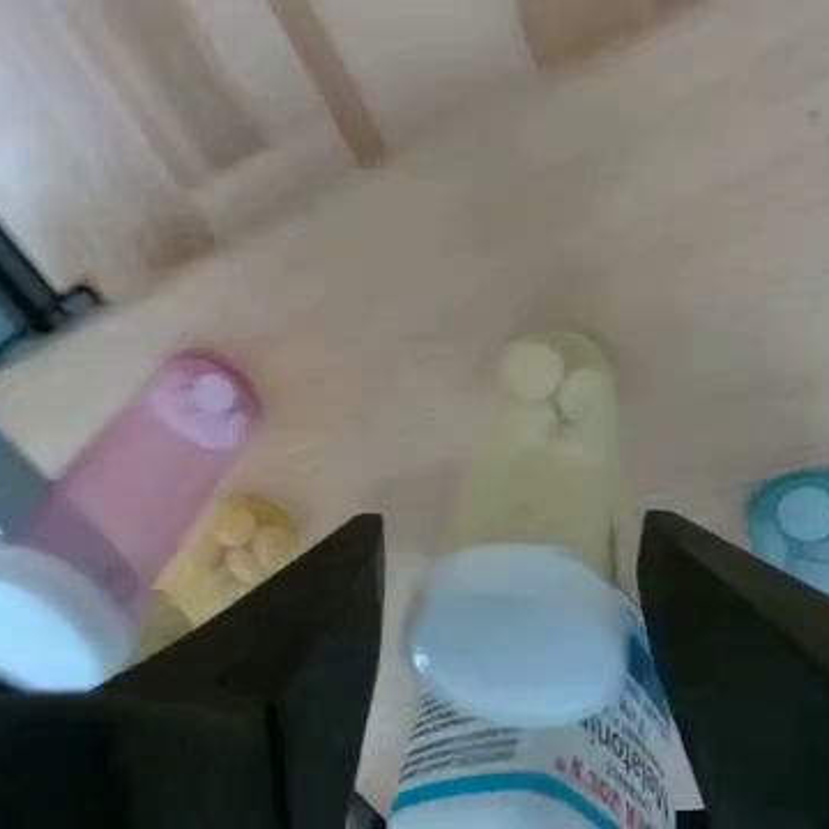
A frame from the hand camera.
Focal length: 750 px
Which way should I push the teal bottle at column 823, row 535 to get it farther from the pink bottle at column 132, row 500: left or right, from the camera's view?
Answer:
right
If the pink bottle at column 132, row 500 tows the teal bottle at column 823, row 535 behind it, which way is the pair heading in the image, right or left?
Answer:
left
